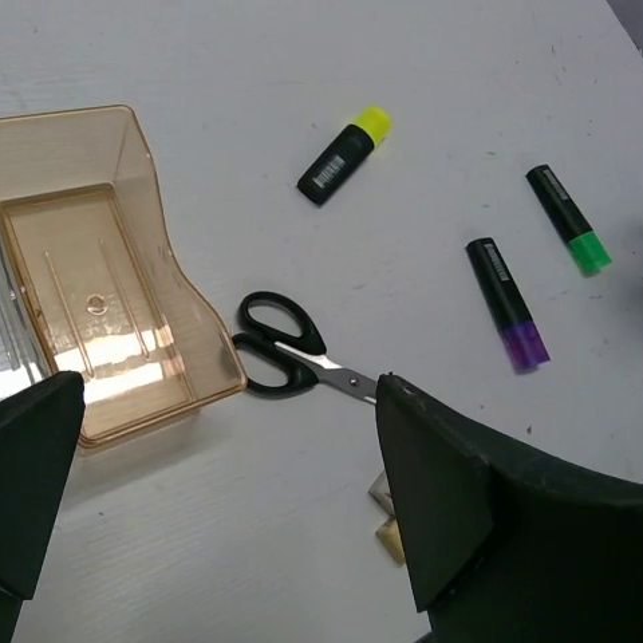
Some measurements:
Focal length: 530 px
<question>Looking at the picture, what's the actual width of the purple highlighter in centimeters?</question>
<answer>2.5 cm</answer>
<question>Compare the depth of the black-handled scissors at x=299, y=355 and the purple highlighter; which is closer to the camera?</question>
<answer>the black-handled scissors</answer>
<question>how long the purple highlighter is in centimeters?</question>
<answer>10.5 cm</answer>
